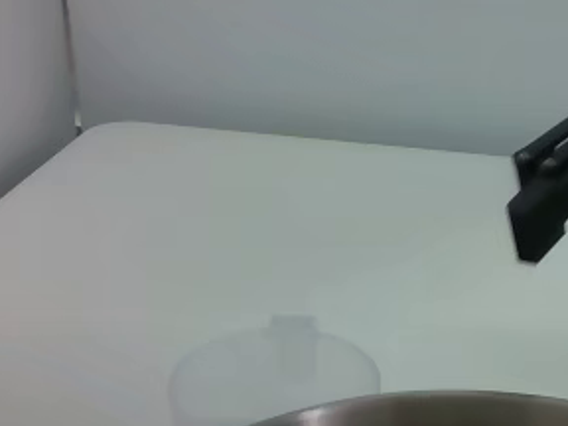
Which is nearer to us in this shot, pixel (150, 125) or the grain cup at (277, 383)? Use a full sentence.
Checking pixel (150, 125) against the grain cup at (277, 383), the one with less depth is the grain cup at (277, 383).
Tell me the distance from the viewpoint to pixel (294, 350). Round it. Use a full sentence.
From where the picture was taken, pixel (294, 350) is about 57 centimetres away.
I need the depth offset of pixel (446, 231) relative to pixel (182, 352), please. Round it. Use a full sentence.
The camera's distance to pixel (446, 231) is greater than its distance to pixel (182, 352) by 11 centimetres.
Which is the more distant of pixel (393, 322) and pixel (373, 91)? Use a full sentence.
In terms of distance to the camera, between pixel (393, 322) and pixel (373, 91) the larger belongs to pixel (373, 91).
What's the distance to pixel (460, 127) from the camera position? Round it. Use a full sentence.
The depth of pixel (460, 127) is 81 centimetres.
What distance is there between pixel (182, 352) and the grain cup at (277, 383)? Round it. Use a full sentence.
As the crow flies, pixel (182, 352) to the grain cup at (277, 383) is 5 centimetres.
